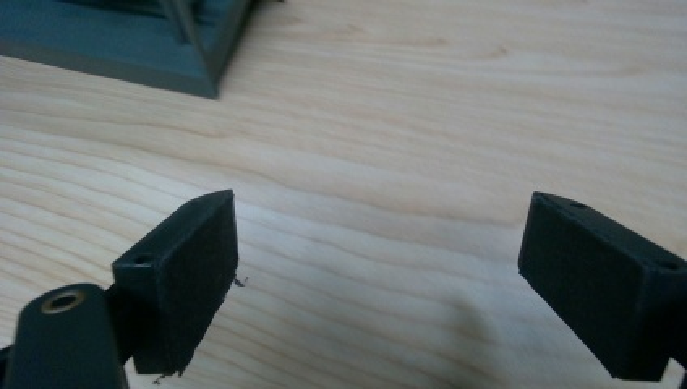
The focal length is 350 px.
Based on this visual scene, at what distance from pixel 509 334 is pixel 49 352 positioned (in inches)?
4.54

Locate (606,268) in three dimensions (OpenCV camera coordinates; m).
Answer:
(0.051, 0.014, 0.067)

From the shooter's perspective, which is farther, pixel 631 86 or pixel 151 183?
pixel 631 86

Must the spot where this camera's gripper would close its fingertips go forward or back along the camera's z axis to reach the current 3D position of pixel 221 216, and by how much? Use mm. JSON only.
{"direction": "back", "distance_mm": 30}

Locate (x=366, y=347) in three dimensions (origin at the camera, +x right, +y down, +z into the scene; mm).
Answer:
(8, 48, 110)

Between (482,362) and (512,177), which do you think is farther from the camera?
(512,177)

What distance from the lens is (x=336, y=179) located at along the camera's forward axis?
14.5 cm

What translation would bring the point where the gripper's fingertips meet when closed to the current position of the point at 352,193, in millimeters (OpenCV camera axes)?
(-5, -7, 29)

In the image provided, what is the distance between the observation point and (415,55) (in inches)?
7.38

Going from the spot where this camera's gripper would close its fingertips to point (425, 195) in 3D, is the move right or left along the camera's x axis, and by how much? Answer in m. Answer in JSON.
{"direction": "right", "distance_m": 0.024}

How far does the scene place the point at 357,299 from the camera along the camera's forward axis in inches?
4.66

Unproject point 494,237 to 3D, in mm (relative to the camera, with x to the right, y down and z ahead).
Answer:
(56, 16, 130)

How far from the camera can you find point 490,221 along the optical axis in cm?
13.3

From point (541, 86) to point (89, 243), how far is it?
0.689 feet

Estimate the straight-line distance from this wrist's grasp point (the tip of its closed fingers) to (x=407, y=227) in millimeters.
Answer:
26

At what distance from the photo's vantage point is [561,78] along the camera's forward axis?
17.6 cm

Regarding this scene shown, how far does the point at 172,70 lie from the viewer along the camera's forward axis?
16.4cm

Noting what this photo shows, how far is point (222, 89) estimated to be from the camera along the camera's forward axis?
0.17 meters

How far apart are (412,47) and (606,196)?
11.7 centimetres

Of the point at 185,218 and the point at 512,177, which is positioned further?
the point at 512,177

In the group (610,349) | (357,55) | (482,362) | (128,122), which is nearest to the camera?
(610,349)

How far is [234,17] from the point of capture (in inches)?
6.82

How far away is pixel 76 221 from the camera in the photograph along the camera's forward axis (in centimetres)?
13.6

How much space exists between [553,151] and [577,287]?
9.5 cm

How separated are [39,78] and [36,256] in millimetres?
110

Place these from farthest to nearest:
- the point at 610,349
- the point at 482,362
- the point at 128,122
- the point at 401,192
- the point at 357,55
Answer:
1. the point at 357,55
2. the point at 128,122
3. the point at 401,192
4. the point at 482,362
5. the point at 610,349
